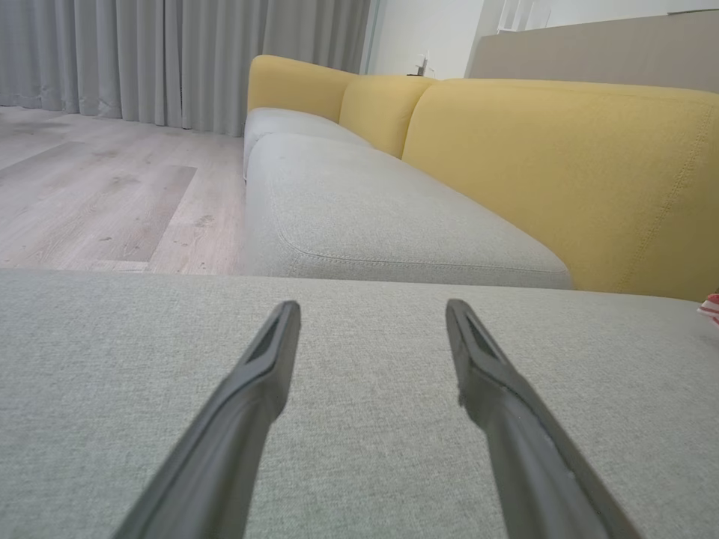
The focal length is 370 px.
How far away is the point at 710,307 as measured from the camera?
13.84 inches

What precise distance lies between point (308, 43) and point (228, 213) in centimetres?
239.5

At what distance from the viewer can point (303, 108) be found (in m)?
2.575

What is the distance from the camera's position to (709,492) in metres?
0.174

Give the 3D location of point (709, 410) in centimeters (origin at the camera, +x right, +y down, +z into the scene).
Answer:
(25.1, 10.1, 23.9)

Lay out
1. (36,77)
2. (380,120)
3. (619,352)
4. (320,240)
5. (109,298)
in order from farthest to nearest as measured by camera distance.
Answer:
1. (36,77)
2. (380,120)
3. (320,240)
4. (619,352)
5. (109,298)

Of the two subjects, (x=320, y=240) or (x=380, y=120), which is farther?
(x=380, y=120)

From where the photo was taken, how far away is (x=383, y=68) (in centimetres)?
280.4

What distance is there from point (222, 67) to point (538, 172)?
3.114 metres

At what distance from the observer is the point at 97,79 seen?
289.6 cm

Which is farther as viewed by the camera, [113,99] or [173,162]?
[113,99]

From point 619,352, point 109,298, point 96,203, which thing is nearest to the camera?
point 109,298

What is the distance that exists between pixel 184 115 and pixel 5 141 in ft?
4.857

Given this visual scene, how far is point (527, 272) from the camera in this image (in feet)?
1.987

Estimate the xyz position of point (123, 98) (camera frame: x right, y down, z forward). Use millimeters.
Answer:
(-1891, -1377, 2992)

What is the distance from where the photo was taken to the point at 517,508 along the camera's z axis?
0.198 feet

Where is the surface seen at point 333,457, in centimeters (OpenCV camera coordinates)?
(-1.2, 8.7, 16.4)

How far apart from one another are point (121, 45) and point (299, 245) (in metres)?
3.357

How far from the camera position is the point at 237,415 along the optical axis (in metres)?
0.068

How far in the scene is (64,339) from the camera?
0.697 ft

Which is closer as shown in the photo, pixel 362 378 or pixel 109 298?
pixel 362 378

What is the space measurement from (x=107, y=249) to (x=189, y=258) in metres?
0.224

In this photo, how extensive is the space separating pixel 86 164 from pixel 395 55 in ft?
6.589
